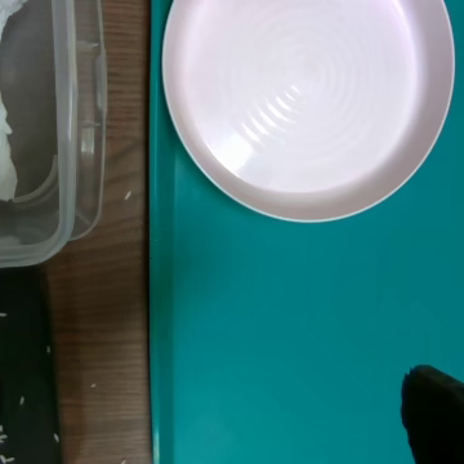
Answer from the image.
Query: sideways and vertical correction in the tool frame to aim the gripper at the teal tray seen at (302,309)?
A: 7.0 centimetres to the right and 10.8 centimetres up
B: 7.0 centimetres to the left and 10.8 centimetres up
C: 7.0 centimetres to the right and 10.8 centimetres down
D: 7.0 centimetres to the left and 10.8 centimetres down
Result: C
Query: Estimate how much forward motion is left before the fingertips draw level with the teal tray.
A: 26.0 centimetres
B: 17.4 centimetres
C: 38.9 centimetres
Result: B
